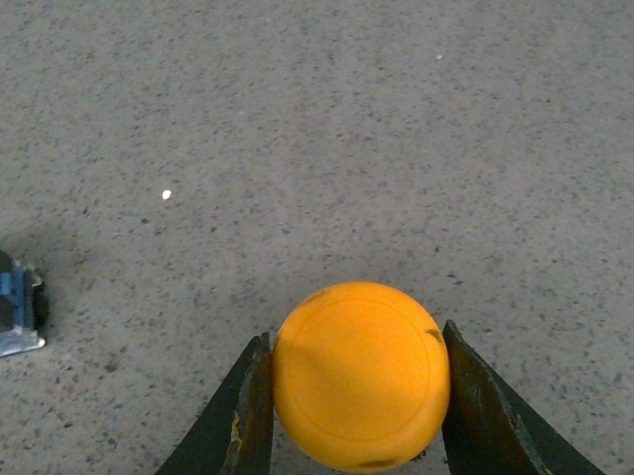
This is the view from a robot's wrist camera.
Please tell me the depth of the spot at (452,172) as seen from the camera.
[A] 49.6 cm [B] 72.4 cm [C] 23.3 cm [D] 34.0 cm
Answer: [C]
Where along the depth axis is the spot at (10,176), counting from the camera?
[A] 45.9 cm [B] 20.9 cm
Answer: [B]
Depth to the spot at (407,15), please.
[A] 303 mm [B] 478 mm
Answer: [A]
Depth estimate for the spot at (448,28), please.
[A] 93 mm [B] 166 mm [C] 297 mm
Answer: [C]
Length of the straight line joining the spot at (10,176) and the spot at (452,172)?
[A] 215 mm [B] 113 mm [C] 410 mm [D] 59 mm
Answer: [A]
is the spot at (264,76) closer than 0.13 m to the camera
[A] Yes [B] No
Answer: [B]
